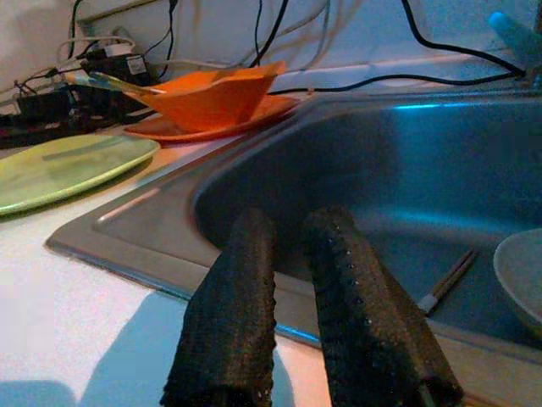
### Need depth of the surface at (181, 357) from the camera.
2 inches

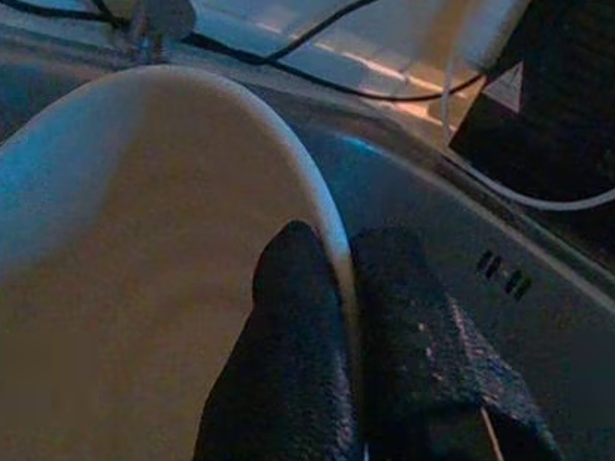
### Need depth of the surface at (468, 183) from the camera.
21 inches

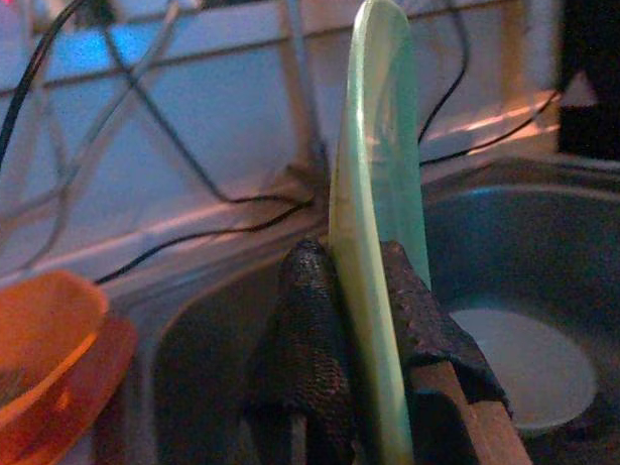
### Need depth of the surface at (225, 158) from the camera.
18 inches

